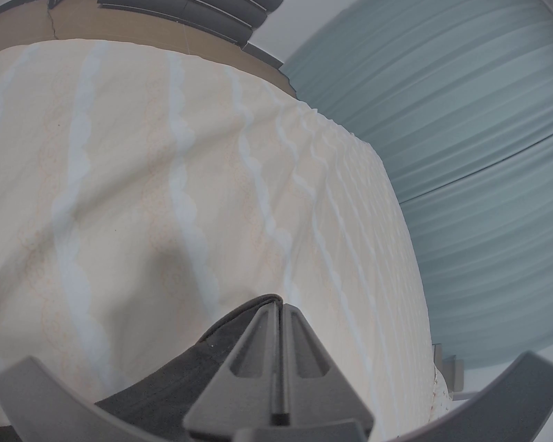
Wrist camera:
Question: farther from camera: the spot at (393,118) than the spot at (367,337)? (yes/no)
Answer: Yes.

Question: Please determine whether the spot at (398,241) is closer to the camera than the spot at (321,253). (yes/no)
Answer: No.

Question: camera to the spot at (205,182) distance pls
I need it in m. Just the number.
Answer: 0.127

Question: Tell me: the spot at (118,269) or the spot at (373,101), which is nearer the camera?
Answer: spot at (118,269)

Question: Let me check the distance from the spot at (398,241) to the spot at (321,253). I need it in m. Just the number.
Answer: 0.503

